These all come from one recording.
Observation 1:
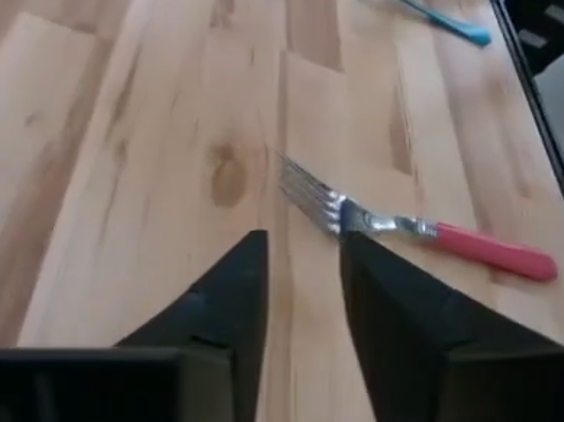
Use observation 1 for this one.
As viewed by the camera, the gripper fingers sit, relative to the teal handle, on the left.
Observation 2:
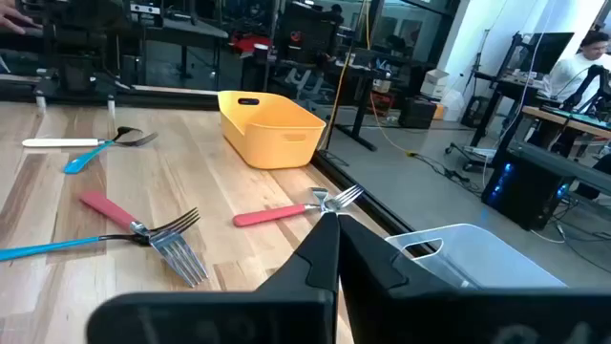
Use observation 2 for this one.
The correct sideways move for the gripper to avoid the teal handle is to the right.
